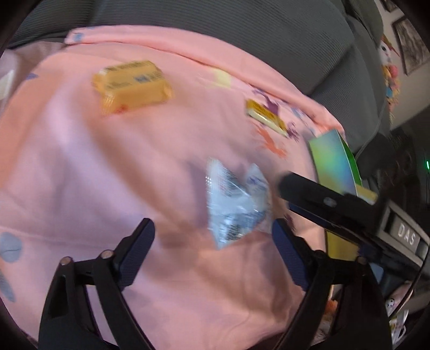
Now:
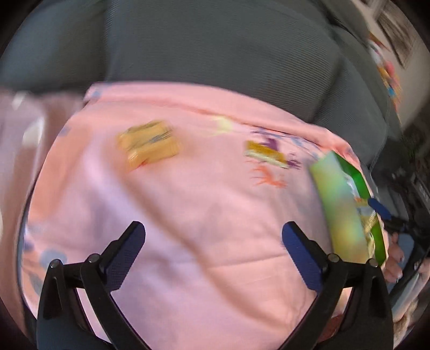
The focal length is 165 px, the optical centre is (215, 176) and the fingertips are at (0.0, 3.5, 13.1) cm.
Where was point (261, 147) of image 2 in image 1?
[263, 109]
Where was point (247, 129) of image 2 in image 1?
[247, 88]
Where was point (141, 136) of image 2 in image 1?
[123, 75]
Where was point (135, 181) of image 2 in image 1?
[110, 133]
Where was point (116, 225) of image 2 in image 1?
[80, 193]
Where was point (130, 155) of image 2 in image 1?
[107, 97]
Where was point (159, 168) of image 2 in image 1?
[143, 118]
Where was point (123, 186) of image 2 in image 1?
[94, 142]
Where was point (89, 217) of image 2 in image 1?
[48, 184]
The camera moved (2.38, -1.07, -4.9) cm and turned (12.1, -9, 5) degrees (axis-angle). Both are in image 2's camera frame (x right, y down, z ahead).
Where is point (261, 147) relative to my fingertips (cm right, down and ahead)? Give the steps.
Same point in image 1: (263, 109)
Lens distortion: small
Without the rotation = (263, 109) rotated by (-12.1, 9, -5) degrees = (284, 139)
Shift in x = 284 - 261 = 23 px
Pixels from centre = 284 - 215 = 69 px
Depth = (focal length × move right - pixels from centre × move ahead) / shift = (165 × 2.38 - 69 × (-4.9)) / 23 = (392.7 - (-338.1)) / 23 = 730.8 / 23 = 31.8 cm
Right of the camera ≈ 9.3 cm
Down from the camera ≈ -5.8 cm
Offset = (right, down, depth) - fingertips = (9.3, -5.8, 31.8) - (0.0, 3.5, 13.1) = (9.3, -9.3, 18.7) cm
Between the fingers? no
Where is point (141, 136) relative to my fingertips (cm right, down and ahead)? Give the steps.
Same point in image 1: (123, 75)
Lens distortion: too large to triangulate
Depth by eye ≈ 21.4 cm
Right of the camera ≈ -10.5 cm
Down from the camera ≈ -5.7 cm
Offset = (right, down, depth) - fingertips = (-10.5, -5.7, 21.4) - (0.0, 3.5, 13.1) = (-10.5, -9.2, 8.3) cm
Between the fingers? no
